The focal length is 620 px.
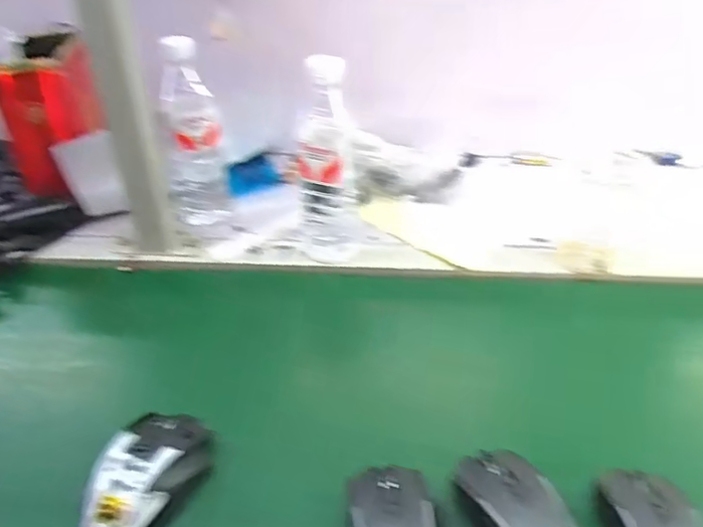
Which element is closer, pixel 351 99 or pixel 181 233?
pixel 181 233

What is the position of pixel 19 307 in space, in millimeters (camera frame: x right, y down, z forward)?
(-385, 51, 706)

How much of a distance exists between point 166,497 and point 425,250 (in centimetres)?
40.6

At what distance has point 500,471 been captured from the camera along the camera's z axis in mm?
461

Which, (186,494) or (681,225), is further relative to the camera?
(681,225)

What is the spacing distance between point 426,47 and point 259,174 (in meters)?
0.295

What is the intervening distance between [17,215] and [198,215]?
25.1cm

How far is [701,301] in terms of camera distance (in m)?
0.811

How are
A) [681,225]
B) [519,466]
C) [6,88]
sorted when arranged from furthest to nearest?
1. [681,225]
2. [6,88]
3. [519,466]

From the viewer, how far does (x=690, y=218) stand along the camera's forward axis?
31.47 inches

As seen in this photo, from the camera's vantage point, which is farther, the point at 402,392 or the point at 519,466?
the point at 402,392

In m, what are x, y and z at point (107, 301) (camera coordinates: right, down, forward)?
(-0.278, 0.043, 0.696)

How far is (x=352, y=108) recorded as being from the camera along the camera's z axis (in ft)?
2.808

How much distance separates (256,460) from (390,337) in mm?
225

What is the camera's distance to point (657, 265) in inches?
28.98

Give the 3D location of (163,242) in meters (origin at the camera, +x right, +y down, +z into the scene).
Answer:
(-0.224, -0.025, 0.728)

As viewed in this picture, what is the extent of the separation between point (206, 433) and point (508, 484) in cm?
24.5

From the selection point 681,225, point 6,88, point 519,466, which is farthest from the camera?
point 681,225

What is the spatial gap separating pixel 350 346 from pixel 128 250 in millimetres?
286

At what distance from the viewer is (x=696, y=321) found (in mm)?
817

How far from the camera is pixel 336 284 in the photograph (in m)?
0.756

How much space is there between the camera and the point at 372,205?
781mm

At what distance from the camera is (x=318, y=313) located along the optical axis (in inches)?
29.06
